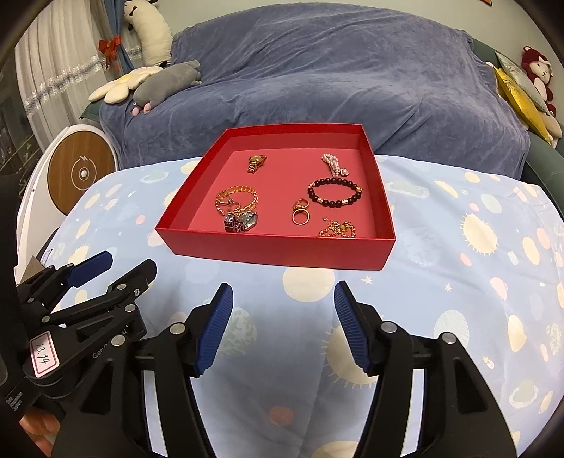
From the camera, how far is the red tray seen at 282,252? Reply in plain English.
About 198 millimeters.
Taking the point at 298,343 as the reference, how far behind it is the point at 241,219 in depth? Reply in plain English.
It's 92 millimeters farther away.
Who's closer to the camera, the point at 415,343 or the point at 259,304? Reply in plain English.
Should be the point at 415,343.
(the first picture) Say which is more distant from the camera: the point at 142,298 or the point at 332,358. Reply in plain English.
I think the point at 142,298.
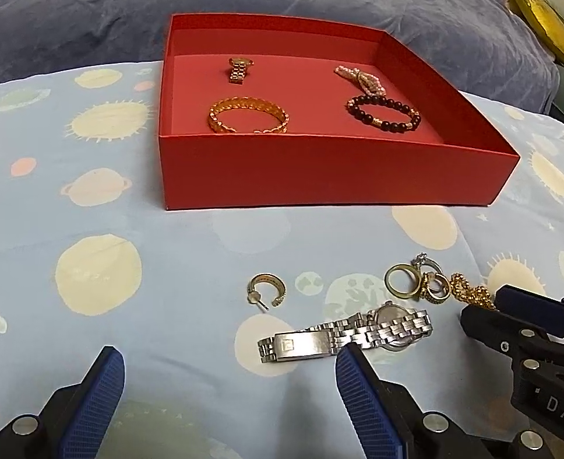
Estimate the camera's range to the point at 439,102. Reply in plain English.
The point at 439,102 sits about 299 millimeters away.
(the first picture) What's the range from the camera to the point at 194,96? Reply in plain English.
Roughly 805 millimeters from the viewpoint.
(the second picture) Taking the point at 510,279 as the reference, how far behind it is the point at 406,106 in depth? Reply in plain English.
It's 112 millimeters deeper.
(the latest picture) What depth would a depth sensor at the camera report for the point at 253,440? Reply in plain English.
The depth is 123 millimeters.
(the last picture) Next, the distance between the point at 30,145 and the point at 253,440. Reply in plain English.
About 248 millimeters.
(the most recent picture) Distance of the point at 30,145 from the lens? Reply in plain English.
That's 216 millimeters.
